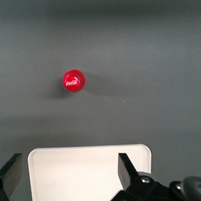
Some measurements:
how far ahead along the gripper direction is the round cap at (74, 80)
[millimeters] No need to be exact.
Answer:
around 155 millimetres
